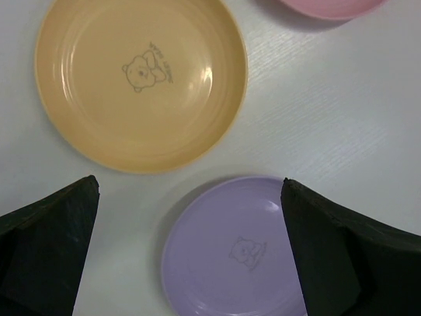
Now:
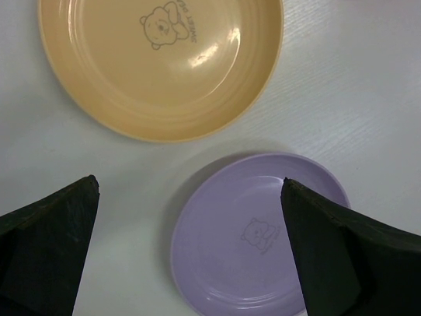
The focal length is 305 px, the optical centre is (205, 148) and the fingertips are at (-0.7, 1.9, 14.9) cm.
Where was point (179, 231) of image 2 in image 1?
[169, 252]
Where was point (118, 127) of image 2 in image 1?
[106, 162]
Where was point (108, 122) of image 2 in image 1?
[97, 159]
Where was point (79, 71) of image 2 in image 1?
[72, 116]
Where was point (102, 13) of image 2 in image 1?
[89, 66]
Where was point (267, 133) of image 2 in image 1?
[245, 159]
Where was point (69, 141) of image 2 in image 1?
[65, 176]
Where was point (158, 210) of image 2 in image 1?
[149, 233]
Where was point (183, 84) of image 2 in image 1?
[164, 120]
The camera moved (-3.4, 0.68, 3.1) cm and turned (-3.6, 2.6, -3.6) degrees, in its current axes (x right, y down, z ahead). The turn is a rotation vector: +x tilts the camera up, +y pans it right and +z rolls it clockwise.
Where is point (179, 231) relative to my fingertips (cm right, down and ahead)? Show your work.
Same point in image 1: (169, 252)
Lens distortion: small
Corrected for the turn = (169, 252) rotated by (3.6, -2.6, 3.6) degrees = (150, 229)
Disparity in x = 150 − 179 = -29 px
Pixels from centre = 150 − 205 = -55 px
Depth = (focal length × move right − pixels from centre × move ahead) / disparity = (305 × (-3.4) − (-55) × 3.1) / (-29) = (-1037 − (-170.5)) / (-29) = -866.5 / (-29) = 29.9 cm
Right of the camera = (x − centre x) × depth / focal length = (179 − 205) × 29.9 / 305 = -2.5 cm
Down from the camera = (y − centre y) × depth / focal length = (231 − 148) × 29.9 / 305 = 8.1 cm
From the fingertips = (right, down, depth) − fingertips = (-2.5, 8.1, 29.9) − (-0.7, 1.9, 14.9) = (-1.8, 6.2, 15.0) cm
Between the fingers? no
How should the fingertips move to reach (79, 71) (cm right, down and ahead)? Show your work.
Same point in image 1: (72, 116)
Lens distortion: small
Corrected for the turn = (72, 116) rotated by (3.6, -2.6, 3.6) degrees = (57, 87)
Disparity in x = 57 − 79 = -22 px
Pixels from centre = 57 − 205 = -148 px
Depth = (focal length × move right − pixels from centre × move ahead) / disparity = (305 × (-3.4) − (-148) × 3.1) / (-22) = (-1037 − (-458.8)) / (-22) = -578.2 / (-22) = 26.3 cm
Right of the camera = (x − centre x) × depth / focal length = (79 − 205) × 26.3 / 305 = -10.9 cm
Down from the camera = (y − centre y) × depth / focal length = (71 − 148) × 26.3 / 305 = -6.6 cm
From the fingertips = (right, down, depth) − fingertips = (-10.9, -6.6, 26.3) − (-0.7, 1.9, 14.9) = (-10.2, -8.5, 11.4) cm
Between the fingers? no
